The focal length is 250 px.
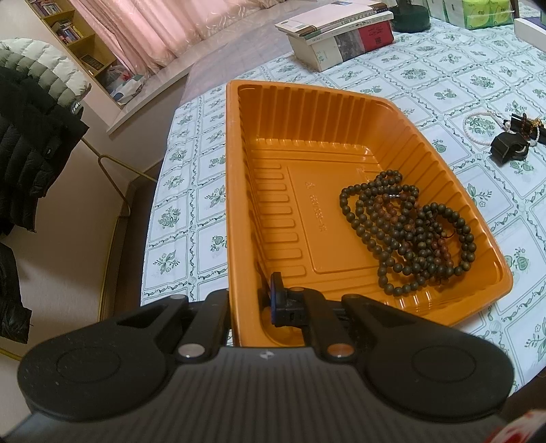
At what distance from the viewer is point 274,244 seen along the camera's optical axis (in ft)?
0.67

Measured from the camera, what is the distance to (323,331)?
6.9 cm

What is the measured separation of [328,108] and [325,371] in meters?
0.28

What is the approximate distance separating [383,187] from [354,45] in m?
0.42

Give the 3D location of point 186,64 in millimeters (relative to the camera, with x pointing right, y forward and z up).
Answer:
(-478, 1268, 900)

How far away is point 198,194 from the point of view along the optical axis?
1.341 feet

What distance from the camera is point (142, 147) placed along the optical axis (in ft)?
4.83

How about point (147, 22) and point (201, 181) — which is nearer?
point (201, 181)

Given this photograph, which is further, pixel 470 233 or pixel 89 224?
pixel 89 224

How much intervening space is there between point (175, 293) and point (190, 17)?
2.05m

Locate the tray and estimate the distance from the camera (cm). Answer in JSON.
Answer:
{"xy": [235, 204], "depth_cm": 14.5}

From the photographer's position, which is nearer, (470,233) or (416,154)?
(470,233)

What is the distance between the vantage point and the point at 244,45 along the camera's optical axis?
881 millimetres

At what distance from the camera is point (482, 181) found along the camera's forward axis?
208 mm

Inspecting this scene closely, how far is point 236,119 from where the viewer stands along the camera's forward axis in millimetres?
194

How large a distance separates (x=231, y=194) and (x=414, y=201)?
176 millimetres

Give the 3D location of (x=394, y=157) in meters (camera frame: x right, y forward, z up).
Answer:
(0.148, 0.263, 0.067)

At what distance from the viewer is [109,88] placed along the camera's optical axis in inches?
58.56
